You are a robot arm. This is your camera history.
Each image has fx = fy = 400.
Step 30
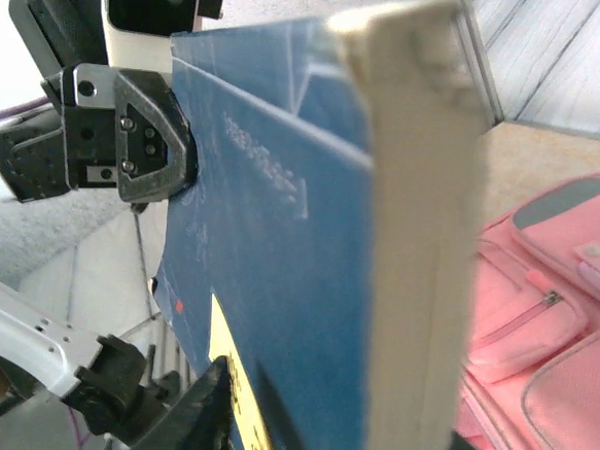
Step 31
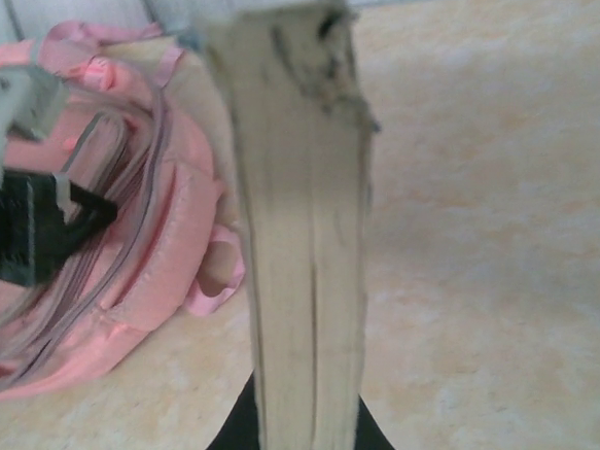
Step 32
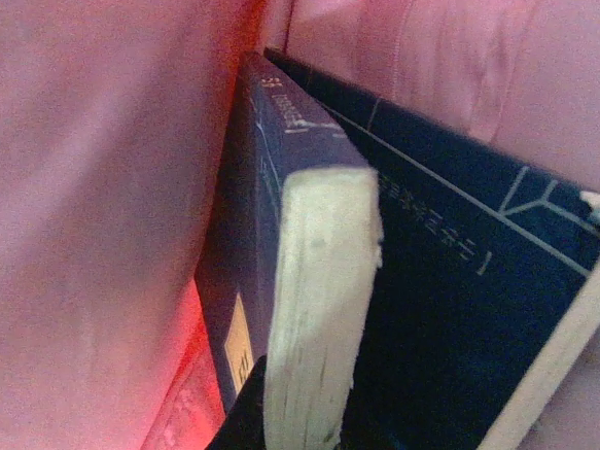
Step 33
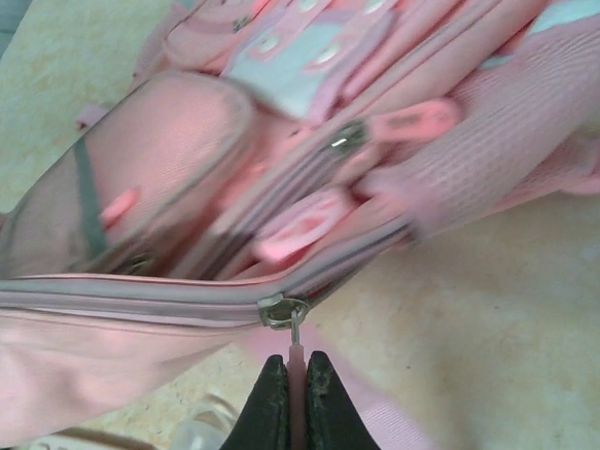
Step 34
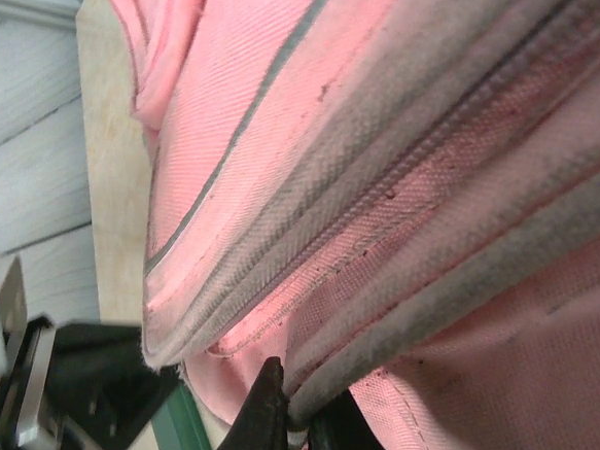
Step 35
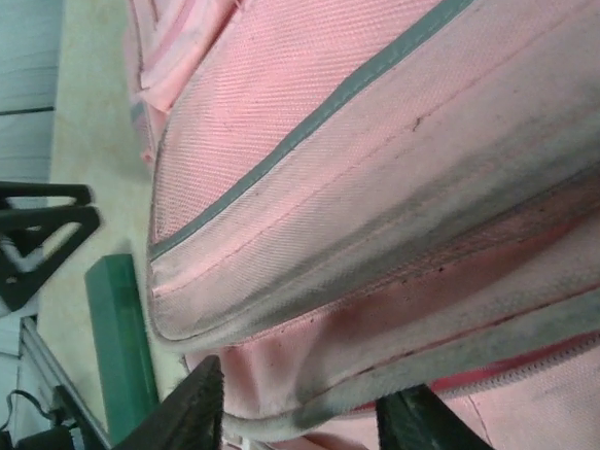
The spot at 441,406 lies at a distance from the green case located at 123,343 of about 0.38 m.
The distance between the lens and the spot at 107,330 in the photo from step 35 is 0.40 m.
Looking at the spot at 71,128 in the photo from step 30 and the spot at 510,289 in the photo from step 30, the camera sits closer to the spot at 71,128 in the photo from step 30.
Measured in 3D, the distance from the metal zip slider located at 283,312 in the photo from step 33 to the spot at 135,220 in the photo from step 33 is 0.11 m.
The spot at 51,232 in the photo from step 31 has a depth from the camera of 0.24 m.
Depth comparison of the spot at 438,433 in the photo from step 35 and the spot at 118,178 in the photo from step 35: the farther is the spot at 118,178 in the photo from step 35.
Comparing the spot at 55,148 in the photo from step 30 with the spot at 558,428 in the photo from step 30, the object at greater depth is the spot at 558,428 in the photo from step 30.
